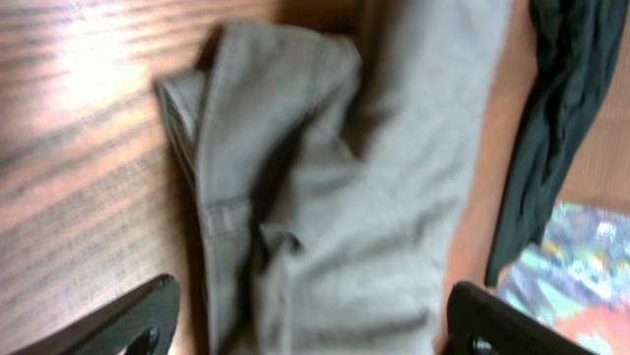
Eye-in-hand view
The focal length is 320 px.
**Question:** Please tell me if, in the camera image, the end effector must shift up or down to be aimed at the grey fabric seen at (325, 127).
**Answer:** up

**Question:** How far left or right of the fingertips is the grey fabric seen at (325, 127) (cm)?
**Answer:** right 0.5

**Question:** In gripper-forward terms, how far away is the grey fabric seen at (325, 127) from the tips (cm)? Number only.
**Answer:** 5.8

